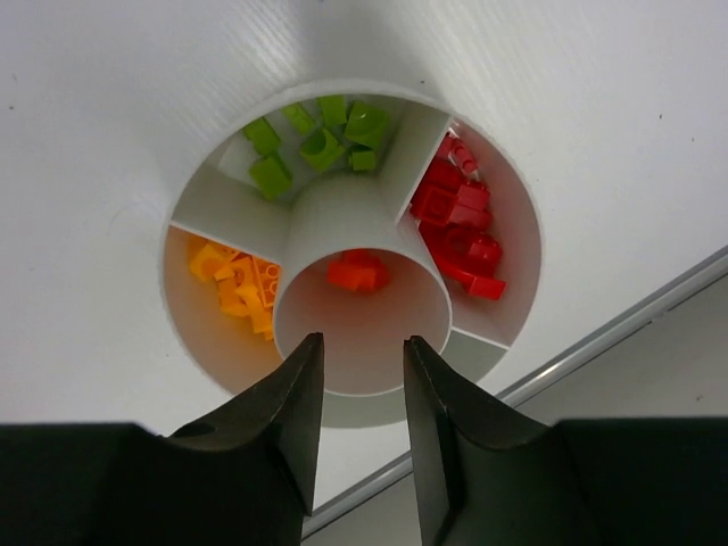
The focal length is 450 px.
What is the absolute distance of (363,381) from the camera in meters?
0.173

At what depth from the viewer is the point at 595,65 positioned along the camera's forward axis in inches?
9.02

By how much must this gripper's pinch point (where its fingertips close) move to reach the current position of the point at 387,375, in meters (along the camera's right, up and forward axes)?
(0.009, -0.016, 0.026)

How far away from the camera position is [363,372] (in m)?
0.177

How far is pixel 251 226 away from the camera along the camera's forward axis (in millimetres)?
178

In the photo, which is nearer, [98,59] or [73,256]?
[98,59]

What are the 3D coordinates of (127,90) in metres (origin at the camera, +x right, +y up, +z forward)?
(-0.118, 0.091, 0.214)

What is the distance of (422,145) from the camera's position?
0.162m

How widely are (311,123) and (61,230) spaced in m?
0.156

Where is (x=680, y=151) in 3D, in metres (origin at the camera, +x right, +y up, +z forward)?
(0.179, 0.074, 0.257)

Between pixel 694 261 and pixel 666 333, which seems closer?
pixel 694 261

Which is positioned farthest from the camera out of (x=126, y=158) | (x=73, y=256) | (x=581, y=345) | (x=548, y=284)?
(x=581, y=345)

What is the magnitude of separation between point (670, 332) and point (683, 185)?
0.426 ft

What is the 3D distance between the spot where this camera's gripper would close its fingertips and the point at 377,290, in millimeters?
67

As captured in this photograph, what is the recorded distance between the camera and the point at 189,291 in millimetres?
188

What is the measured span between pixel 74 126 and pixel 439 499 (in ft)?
0.788

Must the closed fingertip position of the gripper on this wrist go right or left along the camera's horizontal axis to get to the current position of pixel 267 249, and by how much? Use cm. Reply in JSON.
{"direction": "left", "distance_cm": 3.6}

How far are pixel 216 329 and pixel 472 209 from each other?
5.23 inches

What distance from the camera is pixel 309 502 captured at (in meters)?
0.116

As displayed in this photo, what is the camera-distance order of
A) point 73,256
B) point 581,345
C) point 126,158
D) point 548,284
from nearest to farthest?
point 126,158
point 73,256
point 548,284
point 581,345

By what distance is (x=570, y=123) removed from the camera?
24.2 centimetres

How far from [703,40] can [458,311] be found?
7.62 inches

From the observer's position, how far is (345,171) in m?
0.210

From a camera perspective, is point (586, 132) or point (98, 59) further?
point (586, 132)

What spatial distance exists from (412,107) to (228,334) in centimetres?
13.2

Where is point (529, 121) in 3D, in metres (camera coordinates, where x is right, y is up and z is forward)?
(0.085, 0.085, 0.240)

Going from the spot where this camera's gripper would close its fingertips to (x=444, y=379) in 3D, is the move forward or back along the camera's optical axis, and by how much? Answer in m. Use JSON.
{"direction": "back", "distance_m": 0.048}
